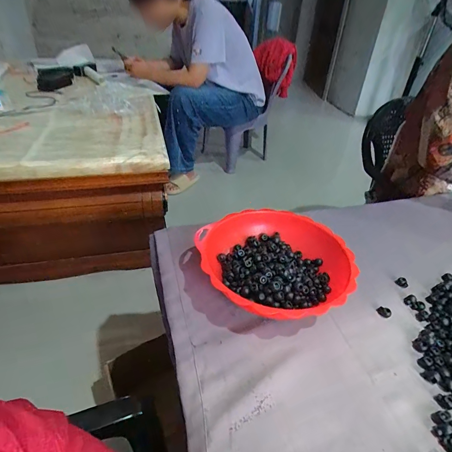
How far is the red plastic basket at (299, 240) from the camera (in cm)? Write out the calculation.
Opposite edges: (200, 267), (358, 267)
Physical size: about 26.1 cm
Apparent size = 358 - 200 = 158 px
Focal length: about 330 px
Depth = focal length * physical size / apparent size = 330 * 26.1 / 158 = 54.5 cm
